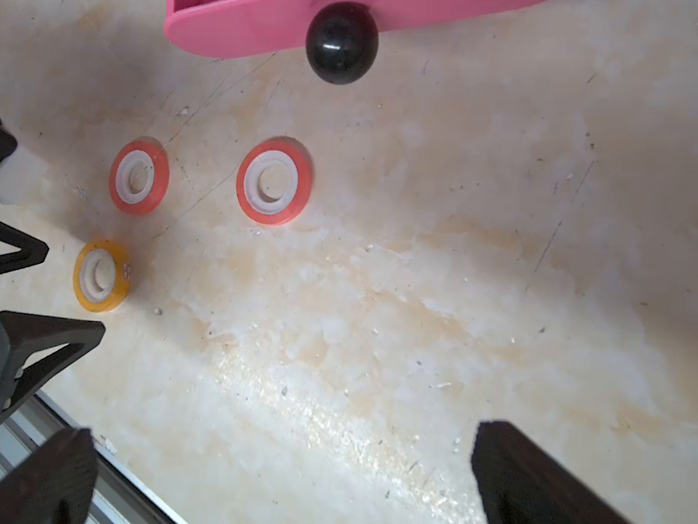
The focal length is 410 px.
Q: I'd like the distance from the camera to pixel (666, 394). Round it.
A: 22 cm.
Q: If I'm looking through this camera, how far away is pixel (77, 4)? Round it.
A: 33 cm.
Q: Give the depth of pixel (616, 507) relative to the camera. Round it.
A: 22 cm.
